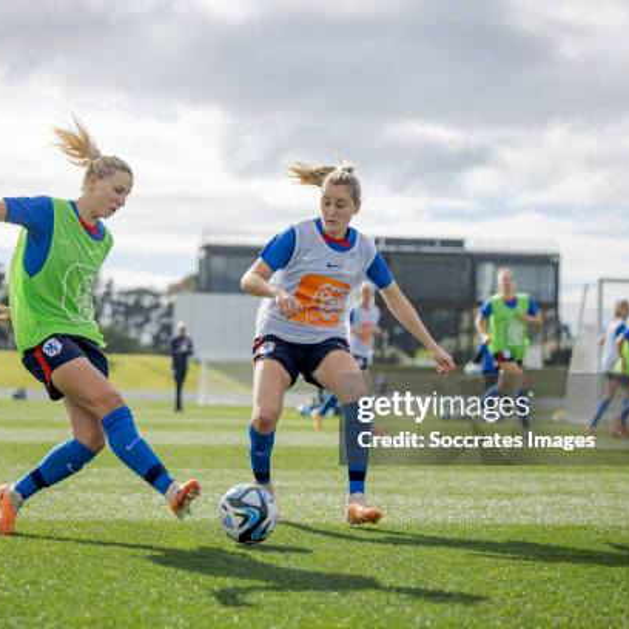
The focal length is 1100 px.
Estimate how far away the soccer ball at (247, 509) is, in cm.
563.3
